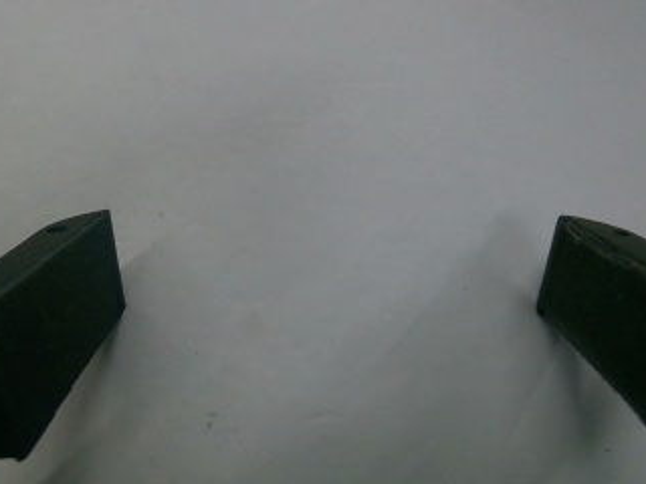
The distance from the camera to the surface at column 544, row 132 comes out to 12.3 cm.
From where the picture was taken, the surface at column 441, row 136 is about 12.0 cm away.
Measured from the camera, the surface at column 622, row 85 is 13.3 cm away.
